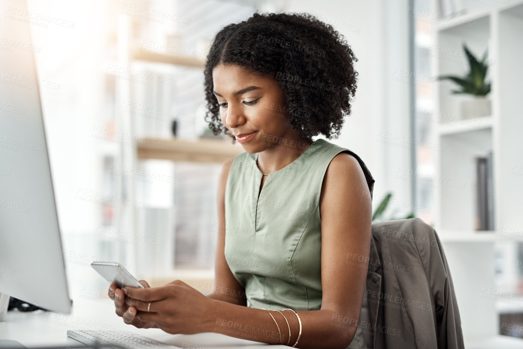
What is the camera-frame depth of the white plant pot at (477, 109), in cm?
175.2
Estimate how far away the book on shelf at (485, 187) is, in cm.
169.9
